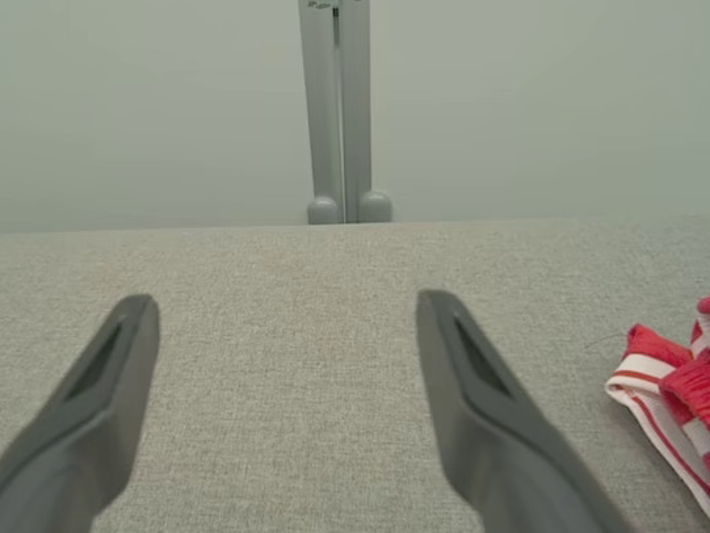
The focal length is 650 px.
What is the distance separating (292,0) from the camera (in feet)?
2.252

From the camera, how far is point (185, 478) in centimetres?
27.9

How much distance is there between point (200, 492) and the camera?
0.274 meters

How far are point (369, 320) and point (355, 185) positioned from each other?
1.499ft

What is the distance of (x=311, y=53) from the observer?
0.718 meters

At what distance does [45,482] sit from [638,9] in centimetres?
77.4

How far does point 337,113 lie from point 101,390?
707 millimetres

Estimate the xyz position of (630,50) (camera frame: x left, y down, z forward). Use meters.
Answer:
(-0.292, -0.232, 0.730)

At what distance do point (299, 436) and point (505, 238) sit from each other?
0.233m

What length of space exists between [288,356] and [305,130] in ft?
1.541

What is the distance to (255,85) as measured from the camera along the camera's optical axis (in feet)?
2.415

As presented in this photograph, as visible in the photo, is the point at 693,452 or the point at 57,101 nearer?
the point at 693,452

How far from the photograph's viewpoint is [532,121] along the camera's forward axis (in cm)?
77.1

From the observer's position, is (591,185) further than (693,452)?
Yes

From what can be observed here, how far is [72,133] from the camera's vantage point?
0.761m

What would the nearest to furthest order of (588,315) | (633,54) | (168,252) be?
(588,315)
(168,252)
(633,54)

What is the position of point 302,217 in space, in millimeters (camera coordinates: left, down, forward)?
(68, -63, 829)

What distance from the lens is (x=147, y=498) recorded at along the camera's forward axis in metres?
0.271

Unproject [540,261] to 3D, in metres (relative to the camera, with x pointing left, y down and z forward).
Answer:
(-0.117, -0.003, 0.434)

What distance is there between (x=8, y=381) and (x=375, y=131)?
54.1cm

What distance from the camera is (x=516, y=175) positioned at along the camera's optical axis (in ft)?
2.649

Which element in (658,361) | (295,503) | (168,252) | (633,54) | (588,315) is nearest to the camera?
(295,503)

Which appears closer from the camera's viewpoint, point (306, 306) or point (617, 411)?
point (617, 411)
